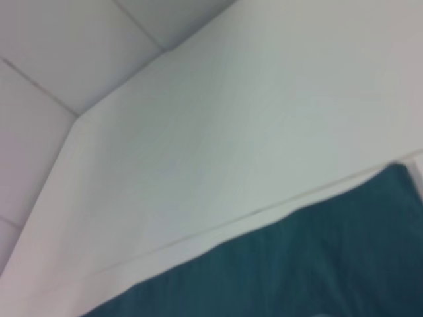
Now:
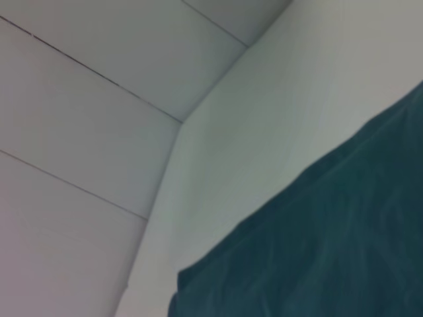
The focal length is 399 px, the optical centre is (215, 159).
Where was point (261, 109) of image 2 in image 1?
[175, 131]
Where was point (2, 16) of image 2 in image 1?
out of view
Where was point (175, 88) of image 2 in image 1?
[74, 78]
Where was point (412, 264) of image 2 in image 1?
out of view
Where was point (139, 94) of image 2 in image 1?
[28, 76]
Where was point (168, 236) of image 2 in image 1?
[46, 257]
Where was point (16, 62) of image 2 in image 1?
out of view
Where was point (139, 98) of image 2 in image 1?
[28, 81]
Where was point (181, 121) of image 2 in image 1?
[77, 114]
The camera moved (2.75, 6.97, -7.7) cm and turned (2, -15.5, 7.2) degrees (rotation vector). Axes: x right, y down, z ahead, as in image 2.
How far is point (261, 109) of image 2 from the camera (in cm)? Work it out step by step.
Same point in image 1: (175, 131)
Lens distortion: small
Corrected for the turn = (175, 131) rotated by (-2, 15.5, -7.2) degrees = (281, 143)
Parallax in y = 143 - 109 = 34 px
Pixels from centre = 143 - 159 = -16 px
Depth = (focal length * move down - pixels from centre * move ahead) / parallax = (399 * 6.97 - (-16) * (-7.7)) / 34 = (2781.03 - 123.2) / 34 = 2657.83 / 34 = 78.2 cm
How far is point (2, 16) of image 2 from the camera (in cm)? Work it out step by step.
Same point in image 1: out of view, so can't triangulate
Estimated depth ≈ 110.9 cm
